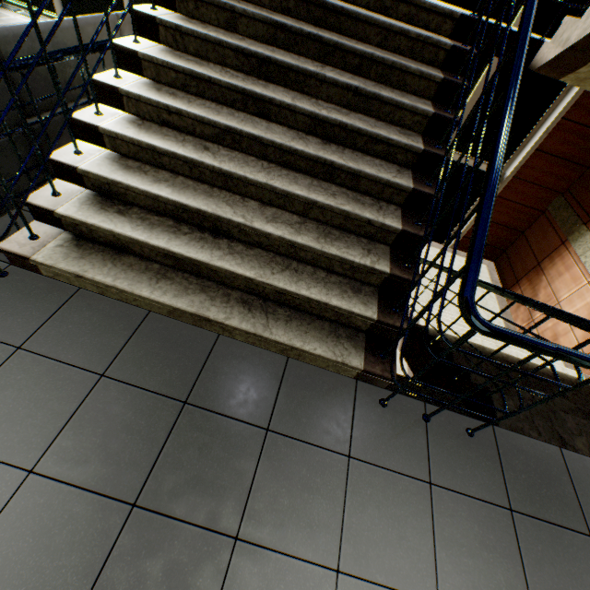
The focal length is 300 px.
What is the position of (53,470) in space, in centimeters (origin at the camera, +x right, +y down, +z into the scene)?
(-113, 83, 139)

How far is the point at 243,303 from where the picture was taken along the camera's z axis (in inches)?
79.7

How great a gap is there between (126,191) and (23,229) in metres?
0.73

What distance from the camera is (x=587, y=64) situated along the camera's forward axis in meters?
2.38

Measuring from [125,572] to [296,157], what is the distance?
2507mm

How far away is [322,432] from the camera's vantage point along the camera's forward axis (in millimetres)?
1770

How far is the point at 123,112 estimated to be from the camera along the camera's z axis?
2268 millimetres

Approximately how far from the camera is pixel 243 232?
2.10 metres

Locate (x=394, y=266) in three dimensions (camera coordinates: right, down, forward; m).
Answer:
(0.70, -0.20, 2.09)

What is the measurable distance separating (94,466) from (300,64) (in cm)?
294

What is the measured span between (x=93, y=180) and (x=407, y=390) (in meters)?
2.53

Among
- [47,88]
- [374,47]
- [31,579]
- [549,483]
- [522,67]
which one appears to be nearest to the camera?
[31,579]

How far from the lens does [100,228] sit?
1.95 metres

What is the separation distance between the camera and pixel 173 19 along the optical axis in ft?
7.55

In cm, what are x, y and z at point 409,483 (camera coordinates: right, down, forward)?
(66, 109, 170)

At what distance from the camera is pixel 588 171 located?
501 centimetres

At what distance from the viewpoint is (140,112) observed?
225 centimetres

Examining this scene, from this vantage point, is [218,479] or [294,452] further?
[294,452]

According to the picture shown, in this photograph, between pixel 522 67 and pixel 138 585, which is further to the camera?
pixel 522 67

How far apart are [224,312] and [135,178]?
115cm

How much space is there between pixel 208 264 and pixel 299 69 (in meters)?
1.68

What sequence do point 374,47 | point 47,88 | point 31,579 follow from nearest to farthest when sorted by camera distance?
point 31,579 → point 47,88 → point 374,47

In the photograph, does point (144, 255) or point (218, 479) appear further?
point (144, 255)
